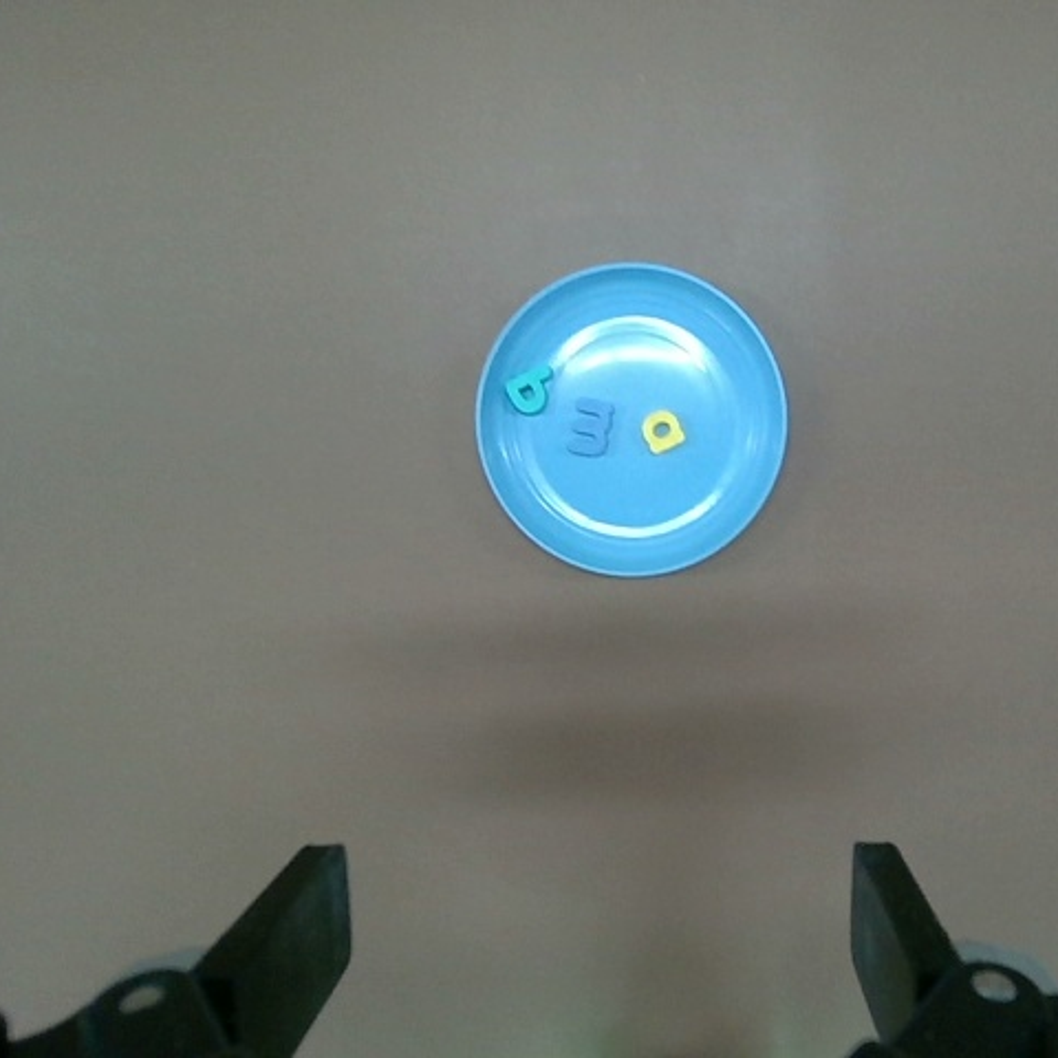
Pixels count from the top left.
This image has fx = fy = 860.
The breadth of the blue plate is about one hundred ninety-nine millimetres.
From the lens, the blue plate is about five hundred sixty-two millimetres away.
